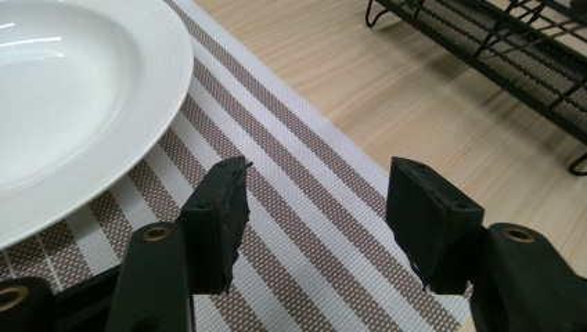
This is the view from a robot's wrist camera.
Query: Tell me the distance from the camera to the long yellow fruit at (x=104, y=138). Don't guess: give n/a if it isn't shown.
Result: n/a
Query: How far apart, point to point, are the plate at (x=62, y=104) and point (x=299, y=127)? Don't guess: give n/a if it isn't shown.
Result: Approx. 14.2 centimeters
